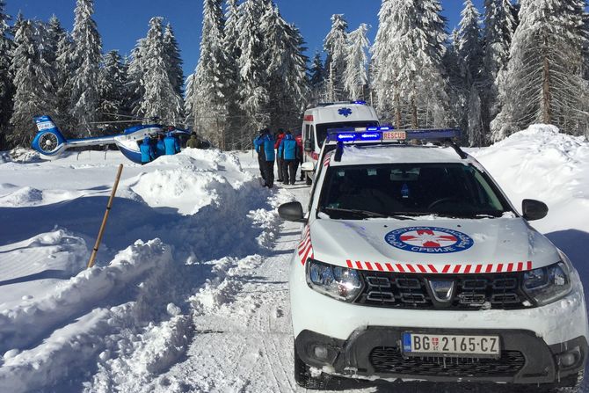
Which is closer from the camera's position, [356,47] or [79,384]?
[79,384]

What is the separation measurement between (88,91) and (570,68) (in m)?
37.5

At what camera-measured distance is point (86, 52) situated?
139 feet

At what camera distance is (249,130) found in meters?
44.0

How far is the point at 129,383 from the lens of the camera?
3666 mm

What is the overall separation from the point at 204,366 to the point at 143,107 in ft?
151

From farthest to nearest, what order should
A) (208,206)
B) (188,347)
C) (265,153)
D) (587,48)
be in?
(587,48)
(265,153)
(208,206)
(188,347)

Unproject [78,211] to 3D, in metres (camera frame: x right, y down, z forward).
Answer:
(-4.21, 0.29, 9.36)

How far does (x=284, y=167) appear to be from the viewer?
55.9 feet

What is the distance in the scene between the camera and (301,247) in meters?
3.74

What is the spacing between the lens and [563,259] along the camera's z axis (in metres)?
3.25

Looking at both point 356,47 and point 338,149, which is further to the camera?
point 356,47

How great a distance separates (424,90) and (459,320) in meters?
34.3

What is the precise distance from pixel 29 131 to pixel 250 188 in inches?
1344

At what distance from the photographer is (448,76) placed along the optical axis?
41750 millimetres

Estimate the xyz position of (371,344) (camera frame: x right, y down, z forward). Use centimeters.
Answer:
(46, 89, 289)

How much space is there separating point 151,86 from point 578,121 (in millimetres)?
35823

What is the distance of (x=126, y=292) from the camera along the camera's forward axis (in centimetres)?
543

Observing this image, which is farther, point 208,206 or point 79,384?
point 208,206

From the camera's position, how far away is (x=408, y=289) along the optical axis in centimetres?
294

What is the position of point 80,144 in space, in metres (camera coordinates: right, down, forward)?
(-12.51, -3.03, 28.05)

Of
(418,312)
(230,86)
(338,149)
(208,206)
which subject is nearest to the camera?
(418,312)

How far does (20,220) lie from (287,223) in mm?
5067
